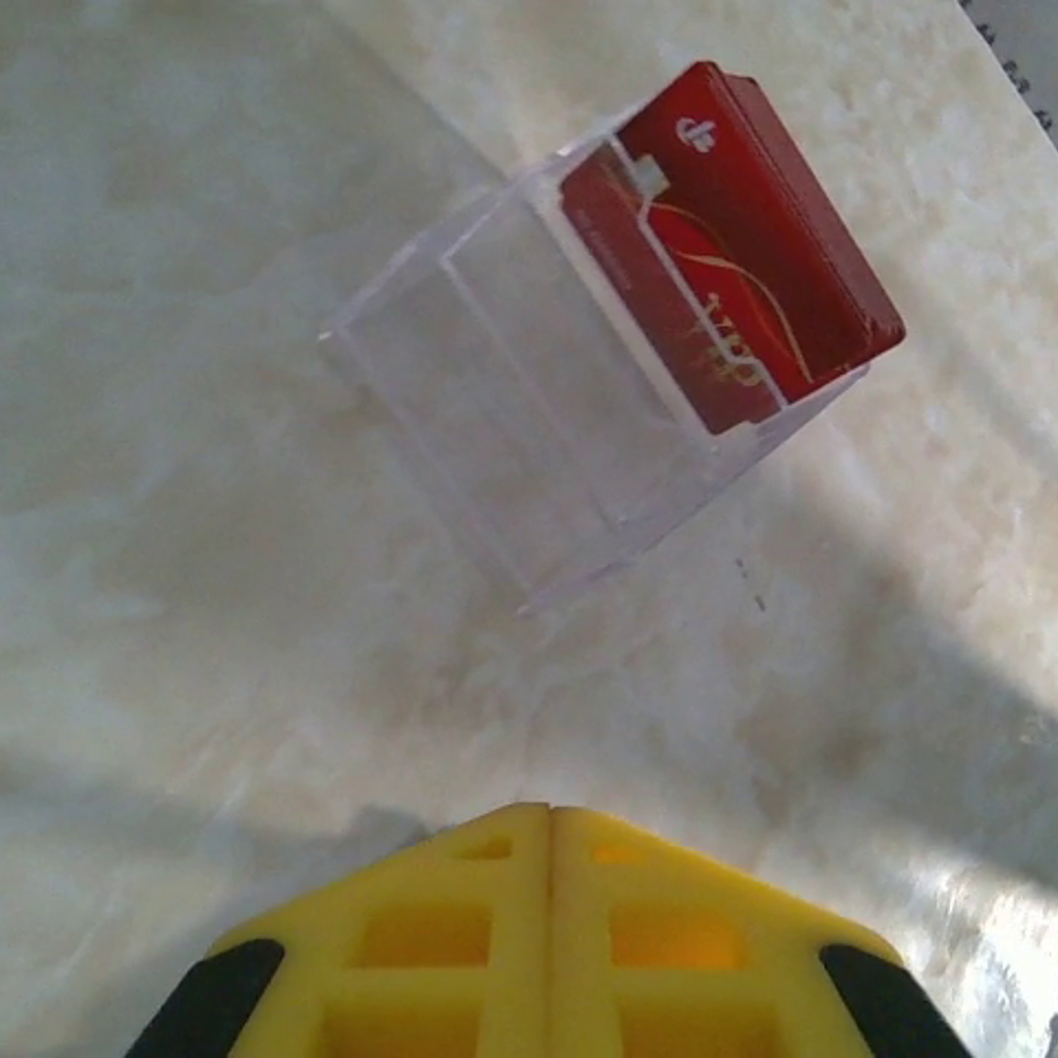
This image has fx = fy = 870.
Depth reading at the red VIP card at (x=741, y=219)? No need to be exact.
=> Roughly 239 mm from the viewpoint.
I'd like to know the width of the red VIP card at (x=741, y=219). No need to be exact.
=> Approximately 62 mm.
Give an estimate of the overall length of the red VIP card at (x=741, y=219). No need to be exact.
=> close to 91 mm
